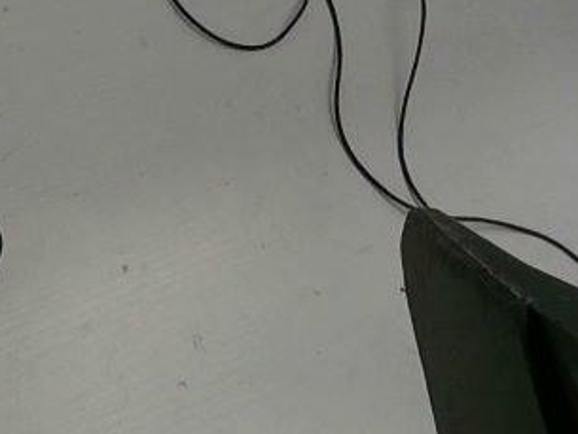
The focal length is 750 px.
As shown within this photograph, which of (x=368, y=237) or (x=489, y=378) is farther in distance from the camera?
(x=368, y=237)

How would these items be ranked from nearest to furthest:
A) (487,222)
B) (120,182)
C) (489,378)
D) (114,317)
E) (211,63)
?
1. (489,378)
2. (114,317)
3. (120,182)
4. (211,63)
5. (487,222)

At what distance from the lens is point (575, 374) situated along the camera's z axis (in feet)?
0.265

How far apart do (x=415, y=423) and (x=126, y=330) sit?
146 mm

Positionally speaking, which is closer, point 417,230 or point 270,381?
point 417,230

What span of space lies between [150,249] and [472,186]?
7.76 inches

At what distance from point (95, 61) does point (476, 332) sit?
287 mm

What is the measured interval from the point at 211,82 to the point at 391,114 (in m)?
0.110

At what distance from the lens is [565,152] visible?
480 millimetres

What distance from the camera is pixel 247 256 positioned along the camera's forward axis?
1.169 ft

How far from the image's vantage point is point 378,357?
0.371 m

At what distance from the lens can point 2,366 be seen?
293mm

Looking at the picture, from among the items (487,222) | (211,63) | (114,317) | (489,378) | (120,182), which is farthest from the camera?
(487,222)

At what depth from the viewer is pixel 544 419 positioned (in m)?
0.089

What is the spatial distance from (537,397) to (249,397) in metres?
0.256

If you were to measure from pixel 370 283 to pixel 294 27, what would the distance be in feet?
0.489

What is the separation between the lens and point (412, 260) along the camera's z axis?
14.7cm

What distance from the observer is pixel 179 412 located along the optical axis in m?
0.319

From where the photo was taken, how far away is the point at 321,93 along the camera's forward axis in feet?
1.342

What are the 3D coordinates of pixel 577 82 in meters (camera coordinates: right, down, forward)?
(0.192, -0.091, 0.508)

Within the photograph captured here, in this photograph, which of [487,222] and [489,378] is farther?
[487,222]

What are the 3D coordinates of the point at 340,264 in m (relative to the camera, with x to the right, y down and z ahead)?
(0.025, 0.023, 0.378)

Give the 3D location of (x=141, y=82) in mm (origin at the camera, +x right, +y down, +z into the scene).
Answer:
(-73, -67, 361)
